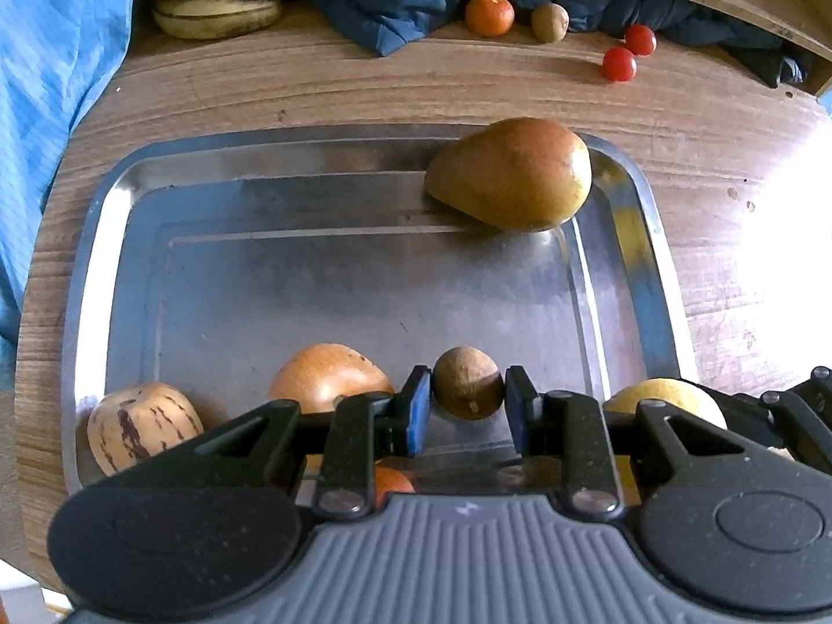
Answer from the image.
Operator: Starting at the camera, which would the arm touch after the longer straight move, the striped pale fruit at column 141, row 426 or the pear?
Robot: the pear
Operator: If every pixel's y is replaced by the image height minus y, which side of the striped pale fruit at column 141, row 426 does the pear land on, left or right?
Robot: right
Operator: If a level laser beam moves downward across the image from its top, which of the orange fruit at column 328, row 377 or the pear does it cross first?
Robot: the pear
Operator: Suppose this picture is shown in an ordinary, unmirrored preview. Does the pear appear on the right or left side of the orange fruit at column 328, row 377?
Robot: right
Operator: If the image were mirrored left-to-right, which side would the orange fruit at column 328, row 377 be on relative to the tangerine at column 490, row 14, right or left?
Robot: right
